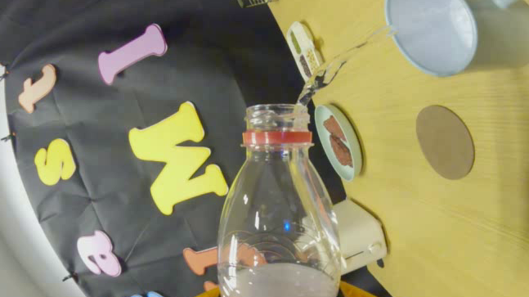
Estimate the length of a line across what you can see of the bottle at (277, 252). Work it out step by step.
True size ≈ 5.2 cm
Edge pixels: (218, 254), (340, 251)
Size in pixels = √((340 − 218)² + (254 − 251)²) = 122 px
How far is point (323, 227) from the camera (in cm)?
10.7
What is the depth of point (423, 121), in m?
0.296
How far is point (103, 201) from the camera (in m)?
0.915
